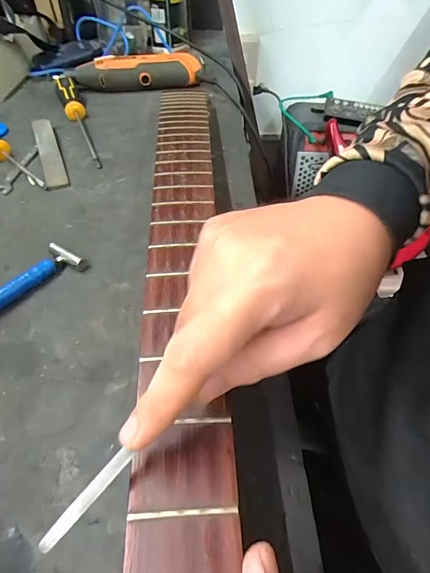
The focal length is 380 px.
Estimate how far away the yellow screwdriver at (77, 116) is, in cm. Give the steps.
Edge pixels: (60, 74), (99, 169)
True span across the line of sight ≈ 14.8 cm
Span in the image = √((99 - 60)² + (169 - 74)²) = 103 px
Depth = focal length × true span / span in the image = 380 × 14.8 / 103 = 54.6 cm
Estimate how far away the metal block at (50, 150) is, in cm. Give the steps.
Edge pixels: (40, 119), (59, 188)
True span across the line of sight ≈ 9.2 cm
Span in the image = √((59 - 40)² + (188 - 119)²) = 72 px
Depth = focal length × true span / span in the image = 380 × 9.2 / 72 = 48.6 cm
